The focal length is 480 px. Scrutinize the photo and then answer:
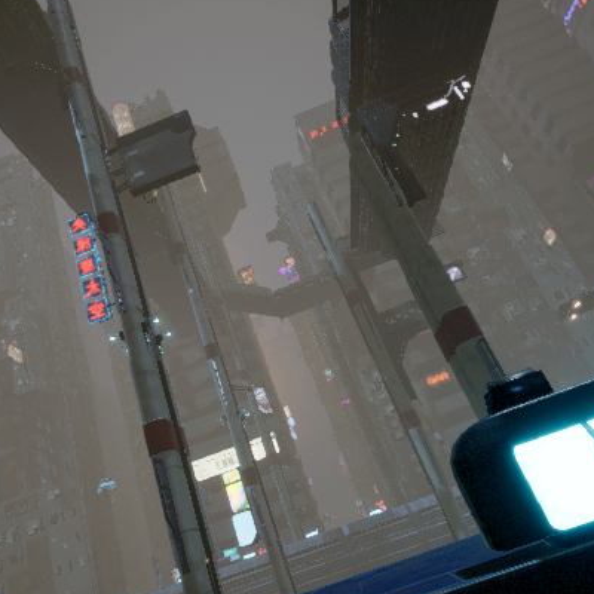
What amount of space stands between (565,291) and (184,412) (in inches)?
1848

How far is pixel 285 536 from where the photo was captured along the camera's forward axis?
48.6 m

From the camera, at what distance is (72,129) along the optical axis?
30.1m

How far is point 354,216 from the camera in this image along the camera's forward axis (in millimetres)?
29153

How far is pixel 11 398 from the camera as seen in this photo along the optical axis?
5650 centimetres

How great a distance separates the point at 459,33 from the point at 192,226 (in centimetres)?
5208

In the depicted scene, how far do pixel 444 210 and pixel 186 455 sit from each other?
57034mm

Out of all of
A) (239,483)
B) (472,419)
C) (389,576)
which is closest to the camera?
(389,576)

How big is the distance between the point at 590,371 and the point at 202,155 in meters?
61.4

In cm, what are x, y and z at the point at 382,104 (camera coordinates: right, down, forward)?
(330, -760, 2047)

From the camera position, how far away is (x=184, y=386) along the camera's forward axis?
57.2 meters

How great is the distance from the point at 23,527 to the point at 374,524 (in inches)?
1756

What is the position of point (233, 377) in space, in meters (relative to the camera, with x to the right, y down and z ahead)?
(-8.10, 10.36, 58.48)

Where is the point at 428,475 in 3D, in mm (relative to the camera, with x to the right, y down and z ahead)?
(7903, 11015, 28813)

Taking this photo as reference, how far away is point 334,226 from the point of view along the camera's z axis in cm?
6606

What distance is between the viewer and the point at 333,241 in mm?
35599

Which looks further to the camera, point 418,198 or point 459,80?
point 459,80

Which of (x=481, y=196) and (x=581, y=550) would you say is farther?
(x=481, y=196)

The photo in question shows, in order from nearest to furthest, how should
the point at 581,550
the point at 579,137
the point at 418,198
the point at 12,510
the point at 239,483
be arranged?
the point at 581,550 < the point at 418,198 < the point at 239,483 < the point at 12,510 < the point at 579,137

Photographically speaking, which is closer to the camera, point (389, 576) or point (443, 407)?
point (389, 576)

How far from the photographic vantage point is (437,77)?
20.7 meters

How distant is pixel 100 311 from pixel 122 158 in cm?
814

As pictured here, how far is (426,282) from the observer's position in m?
16.4
